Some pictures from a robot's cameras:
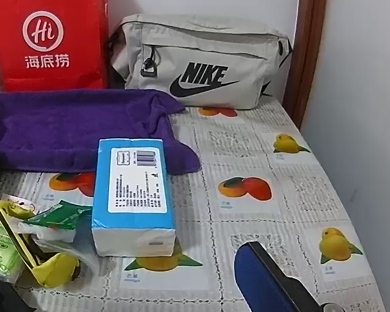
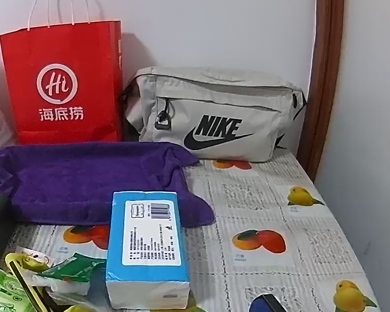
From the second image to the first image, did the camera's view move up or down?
down
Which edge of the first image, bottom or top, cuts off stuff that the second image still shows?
top
